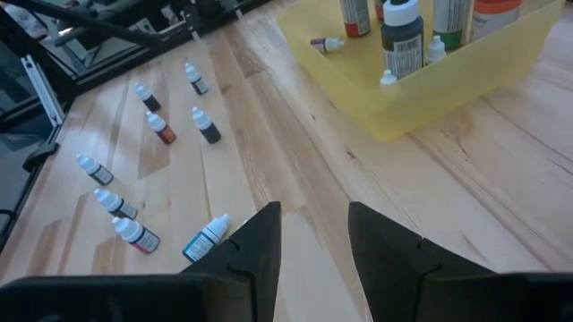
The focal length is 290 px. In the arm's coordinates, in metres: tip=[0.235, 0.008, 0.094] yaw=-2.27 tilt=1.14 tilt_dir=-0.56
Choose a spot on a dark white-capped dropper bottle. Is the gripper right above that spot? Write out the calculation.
Dark white-capped dropper bottle: pixel (203, 123)
Where the gripper would land: (355, 305)
Error right in the picture ≈ -0.141 m
Error up in the picture ≈ 0.204 m
Picture right, in the arm's axes = (cos(yaw), sin(yaw)) = (cos(-2.27), sin(-2.27)) = (-0.644, -0.765)
Picture up, in the arm's axes = (-sin(yaw), cos(yaw)) = (0.765, -0.644)
Move = error right · picture right + error up · picture up = -0.141 · (-0.644, -0.765) + 0.204 · (0.765, -0.644) = (0.247, -0.024) m
Target = tip + move = (0.235, 0.008) + (0.247, -0.024) = (0.482, -0.016) m
Distance to move = √(0.247² + (-0.024)²) = 0.248 m
Lined up (within 0.02 m)? 0.248 ≥ 0.02, so no
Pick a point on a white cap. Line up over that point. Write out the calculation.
White cap: pixel (436, 47)
Where the gripper would land: (355, 305)
Error right in the picture ≈ 0.114 m
Error up in the picture ≈ 0.204 m
Picture right, in the arm's axes = (cos(yaw), sin(yaw)) = (cos(-2.27), sin(-2.27)) = (-0.644, -0.765)
Picture up, in the arm's axes = (-sin(yaw), cos(yaw)) = (0.765, -0.644)
Move = error right · picture right + error up · picture up = 0.114 · (-0.644, -0.765) + 0.204 · (0.765, -0.644) = (0.083, -0.219) m
Target = tip + move = (0.235, 0.008) + (0.083, -0.219) = (0.318, -0.211) m
Distance to move = √(0.083² + (-0.219)²) = 0.234 m
Already lined up (within 0.02 m)? 0.234 ≥ 0.02, so no
